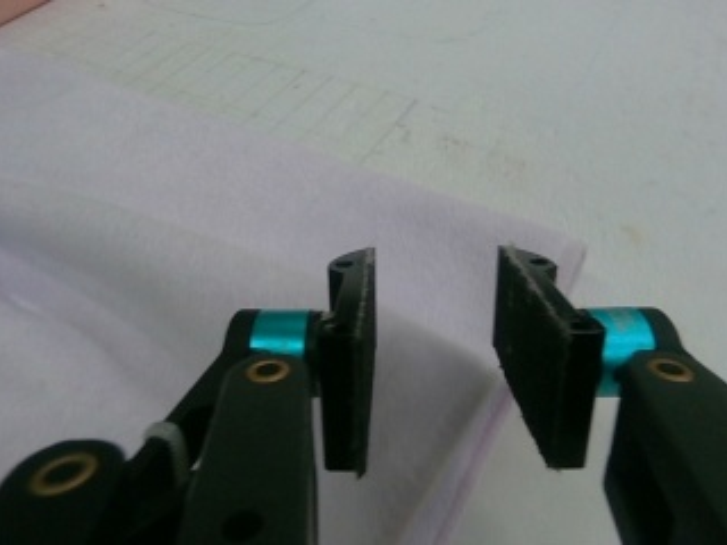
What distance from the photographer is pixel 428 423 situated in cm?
15.5

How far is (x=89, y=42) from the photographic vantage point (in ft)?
1.20

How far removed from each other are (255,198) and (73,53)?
22.7 cm

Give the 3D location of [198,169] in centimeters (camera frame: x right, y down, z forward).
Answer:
(-8.4, -5.3, 25.6)

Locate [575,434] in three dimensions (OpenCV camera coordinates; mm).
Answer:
(34, 26, 78)

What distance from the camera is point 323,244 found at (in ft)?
0.70

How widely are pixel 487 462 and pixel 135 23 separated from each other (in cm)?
39.1

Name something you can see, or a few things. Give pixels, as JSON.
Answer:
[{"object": "towel", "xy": [132, 228]}]

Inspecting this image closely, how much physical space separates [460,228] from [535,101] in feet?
0.33

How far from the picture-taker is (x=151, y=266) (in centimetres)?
19.8

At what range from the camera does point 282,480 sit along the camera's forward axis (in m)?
0.05

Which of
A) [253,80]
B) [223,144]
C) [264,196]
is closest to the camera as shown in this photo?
[264,196]

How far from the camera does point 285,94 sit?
288 mm

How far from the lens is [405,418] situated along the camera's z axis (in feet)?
0.52

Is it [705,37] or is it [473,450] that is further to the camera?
[705,37]

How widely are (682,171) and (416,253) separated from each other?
0.13 meters

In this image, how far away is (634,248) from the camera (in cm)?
19.4

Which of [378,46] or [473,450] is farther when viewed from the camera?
[378,46]
